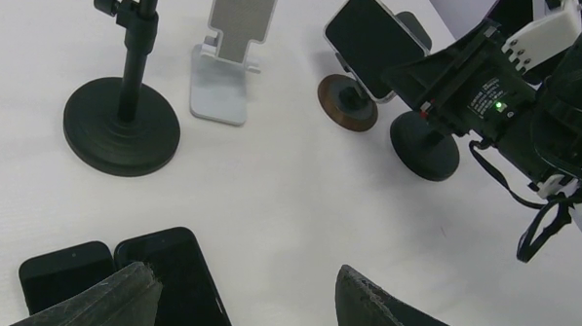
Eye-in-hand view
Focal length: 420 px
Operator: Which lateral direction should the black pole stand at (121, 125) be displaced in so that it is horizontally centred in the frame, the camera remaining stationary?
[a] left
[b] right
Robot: b
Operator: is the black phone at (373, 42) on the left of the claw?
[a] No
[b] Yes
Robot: a
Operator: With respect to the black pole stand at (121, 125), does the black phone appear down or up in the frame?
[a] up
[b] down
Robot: a
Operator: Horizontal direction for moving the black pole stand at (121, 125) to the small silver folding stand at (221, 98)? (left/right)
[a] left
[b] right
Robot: b
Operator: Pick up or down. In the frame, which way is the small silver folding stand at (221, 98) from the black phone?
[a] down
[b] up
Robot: a
